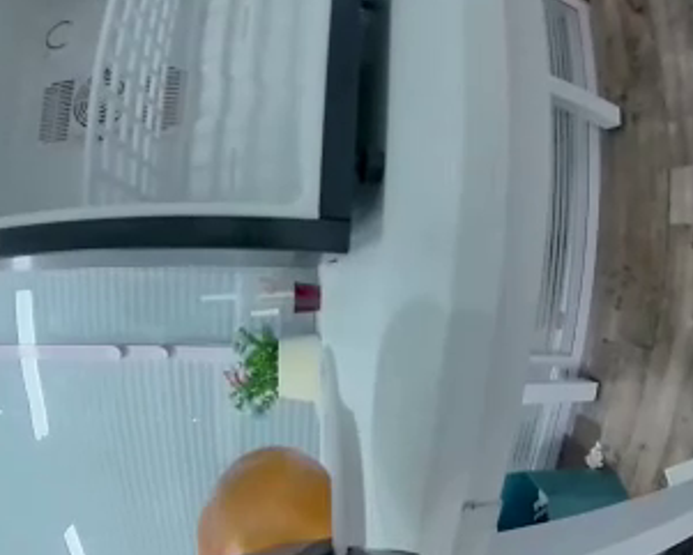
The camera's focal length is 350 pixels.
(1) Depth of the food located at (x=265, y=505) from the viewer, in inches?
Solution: 4.2 in from the camera.
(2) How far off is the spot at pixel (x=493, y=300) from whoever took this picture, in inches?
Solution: Maybe 5.6 in.
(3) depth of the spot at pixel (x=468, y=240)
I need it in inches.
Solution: About 5.6 in from the camera.
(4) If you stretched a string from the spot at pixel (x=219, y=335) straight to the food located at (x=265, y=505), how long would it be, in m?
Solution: The distance is about 0.659 m.
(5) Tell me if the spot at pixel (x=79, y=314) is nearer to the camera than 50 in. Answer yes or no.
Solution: yes
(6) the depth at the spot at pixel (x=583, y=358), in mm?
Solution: Maybe 862 mm.
